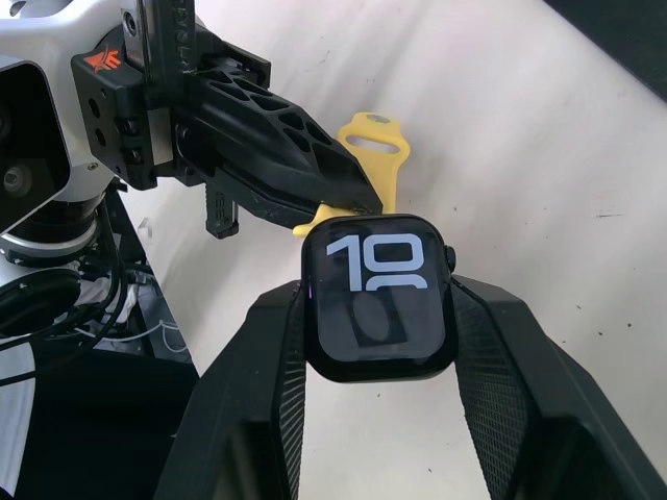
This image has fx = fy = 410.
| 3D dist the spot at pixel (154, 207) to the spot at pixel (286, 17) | 22 centimeters |
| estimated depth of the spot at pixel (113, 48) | 12 centimeters |
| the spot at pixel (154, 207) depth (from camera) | 41 centimeters |
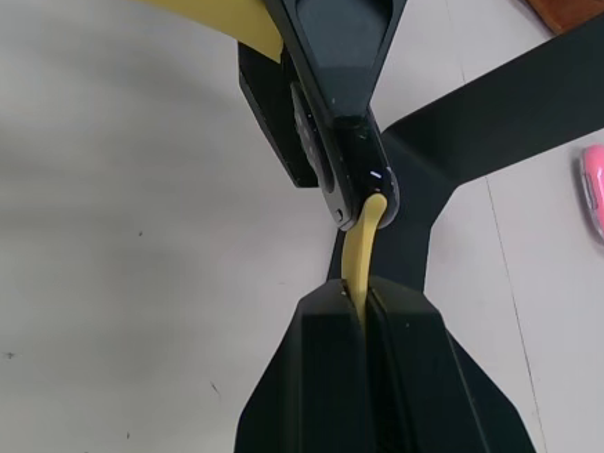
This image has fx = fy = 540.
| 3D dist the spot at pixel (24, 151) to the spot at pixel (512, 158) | 19 centimeters |
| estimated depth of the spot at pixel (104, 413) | 15 centimeters |
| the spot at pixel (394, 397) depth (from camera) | 6 centimeters |
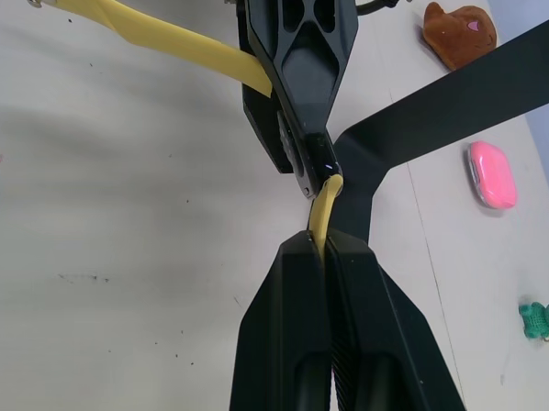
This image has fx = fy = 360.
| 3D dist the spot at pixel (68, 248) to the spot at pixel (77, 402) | 6 centimeters |
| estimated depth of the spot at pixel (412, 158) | 25 centimeters |
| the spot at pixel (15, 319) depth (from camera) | 13 centimeters |
